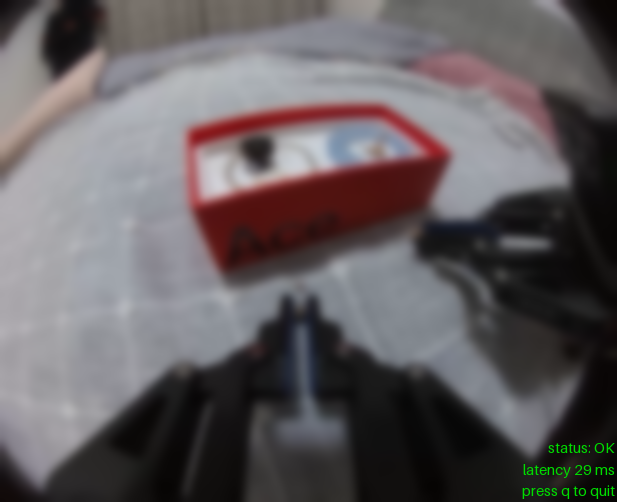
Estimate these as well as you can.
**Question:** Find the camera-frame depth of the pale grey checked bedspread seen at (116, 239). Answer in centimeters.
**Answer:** Approximately 14.9cm.

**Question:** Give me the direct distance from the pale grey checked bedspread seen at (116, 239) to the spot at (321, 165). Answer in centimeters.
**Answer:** It comes to 16.8cm.

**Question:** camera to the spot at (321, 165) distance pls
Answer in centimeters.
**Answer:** I'd say 15.4cm.

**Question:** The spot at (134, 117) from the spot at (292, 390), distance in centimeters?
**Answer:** That's roughly 48.2cm.

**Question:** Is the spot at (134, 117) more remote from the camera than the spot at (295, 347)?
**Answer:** Yes.

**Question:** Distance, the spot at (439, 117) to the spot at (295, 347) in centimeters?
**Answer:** I'd say 45.5cm.

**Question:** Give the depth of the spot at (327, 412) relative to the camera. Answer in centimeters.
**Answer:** The spot at (327, 412) sits about 9.4cm away.

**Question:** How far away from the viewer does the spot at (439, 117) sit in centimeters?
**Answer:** It's 34.2cm away.

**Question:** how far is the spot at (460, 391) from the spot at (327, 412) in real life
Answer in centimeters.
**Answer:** That's roughly 7.9cm.

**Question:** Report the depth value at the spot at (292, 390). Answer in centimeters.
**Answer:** Close to 10.1cm.

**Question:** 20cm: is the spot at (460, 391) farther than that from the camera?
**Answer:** No.

